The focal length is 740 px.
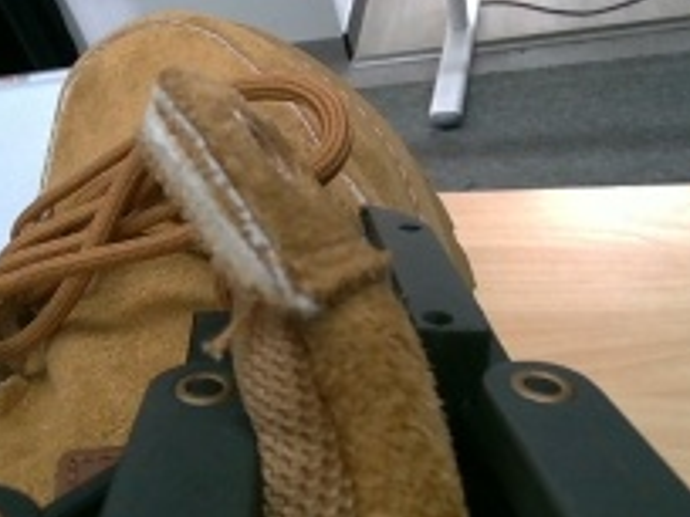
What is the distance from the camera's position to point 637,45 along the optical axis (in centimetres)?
166.2

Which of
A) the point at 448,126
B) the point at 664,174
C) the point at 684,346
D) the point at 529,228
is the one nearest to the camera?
the point at 684,346

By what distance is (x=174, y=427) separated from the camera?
0.231ft

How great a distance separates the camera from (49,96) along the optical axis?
0.453m

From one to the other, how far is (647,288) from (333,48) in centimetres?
151.5

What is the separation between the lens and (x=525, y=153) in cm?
149.9

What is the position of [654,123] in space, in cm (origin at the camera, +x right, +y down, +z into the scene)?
(59.3, -26.4, 148.1)

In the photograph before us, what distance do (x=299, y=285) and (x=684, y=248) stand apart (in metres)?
0.452

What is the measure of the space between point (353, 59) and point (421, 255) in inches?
72.51

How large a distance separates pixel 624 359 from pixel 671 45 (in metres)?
1.417

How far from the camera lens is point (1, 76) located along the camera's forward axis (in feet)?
4.861

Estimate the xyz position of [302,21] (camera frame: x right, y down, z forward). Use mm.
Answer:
(-109, -596, 1822)

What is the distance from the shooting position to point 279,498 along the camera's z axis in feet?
0.218

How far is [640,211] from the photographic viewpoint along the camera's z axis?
19.77 inches

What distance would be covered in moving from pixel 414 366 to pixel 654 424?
371 millimetres

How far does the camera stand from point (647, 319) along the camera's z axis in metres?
0.446

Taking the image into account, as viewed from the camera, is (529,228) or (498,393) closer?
(498,393)

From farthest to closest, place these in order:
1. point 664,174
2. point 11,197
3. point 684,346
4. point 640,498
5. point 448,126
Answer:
point 448,126, point 664,174, point 684,346, point 11,197, point 640,498

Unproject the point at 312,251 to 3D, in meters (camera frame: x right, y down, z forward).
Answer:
(-0.004, -0.001, 0.079)

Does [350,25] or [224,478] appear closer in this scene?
[224,478]

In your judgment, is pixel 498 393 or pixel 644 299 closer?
pixel 498 393

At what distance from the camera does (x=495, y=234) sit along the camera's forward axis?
20.29 inches

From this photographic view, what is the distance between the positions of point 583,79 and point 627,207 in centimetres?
121.2
